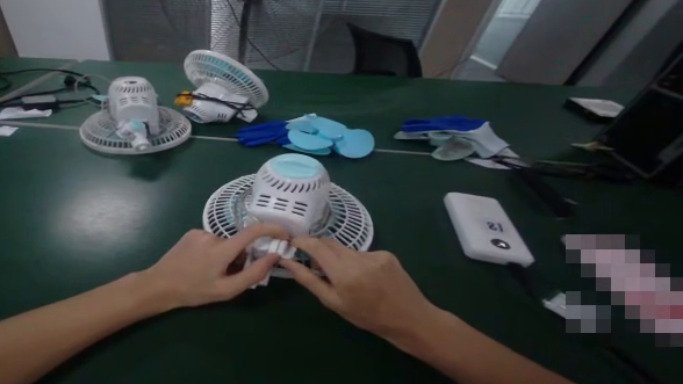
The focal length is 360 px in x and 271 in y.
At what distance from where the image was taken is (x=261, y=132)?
714 millimetres

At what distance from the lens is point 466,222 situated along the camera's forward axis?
0.59 m

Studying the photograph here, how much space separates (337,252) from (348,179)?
1.045 feet

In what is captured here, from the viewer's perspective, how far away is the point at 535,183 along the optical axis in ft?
2.60

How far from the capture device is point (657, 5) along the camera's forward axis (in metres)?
3.61

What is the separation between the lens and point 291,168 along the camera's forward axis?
0.40 metres

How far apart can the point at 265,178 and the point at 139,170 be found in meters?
0.31

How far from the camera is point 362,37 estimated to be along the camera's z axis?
64.83 inches

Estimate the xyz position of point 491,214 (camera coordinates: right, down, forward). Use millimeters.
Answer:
(194, 37, 613)

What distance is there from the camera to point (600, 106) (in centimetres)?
127.9

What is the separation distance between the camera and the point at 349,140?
0.75 meters

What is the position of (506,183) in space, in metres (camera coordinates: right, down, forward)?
(0.272, -0.026, 0.774)

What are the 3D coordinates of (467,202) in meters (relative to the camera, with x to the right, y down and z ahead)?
(0.171, 0.016, 0.631)

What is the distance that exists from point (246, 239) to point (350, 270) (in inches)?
3.95

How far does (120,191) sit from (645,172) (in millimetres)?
1007

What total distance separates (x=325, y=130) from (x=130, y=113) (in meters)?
0.39

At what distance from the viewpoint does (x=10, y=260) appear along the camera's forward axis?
1.936 ft
